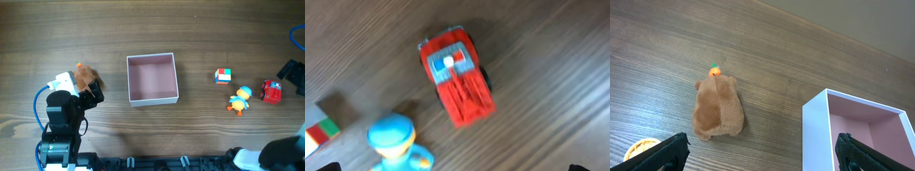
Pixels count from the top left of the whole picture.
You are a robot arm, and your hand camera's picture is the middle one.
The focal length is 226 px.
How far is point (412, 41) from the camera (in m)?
0.277
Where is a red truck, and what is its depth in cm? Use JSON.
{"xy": [456, 75], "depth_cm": 21.2}
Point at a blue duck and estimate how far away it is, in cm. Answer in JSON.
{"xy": [399, 151], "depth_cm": 26.0}
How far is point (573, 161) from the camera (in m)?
0.299
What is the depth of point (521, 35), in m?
0.273
